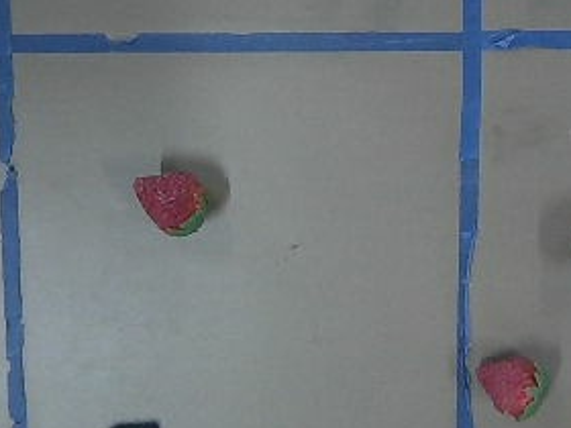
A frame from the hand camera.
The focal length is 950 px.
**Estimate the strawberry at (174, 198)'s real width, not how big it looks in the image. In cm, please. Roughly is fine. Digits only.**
3

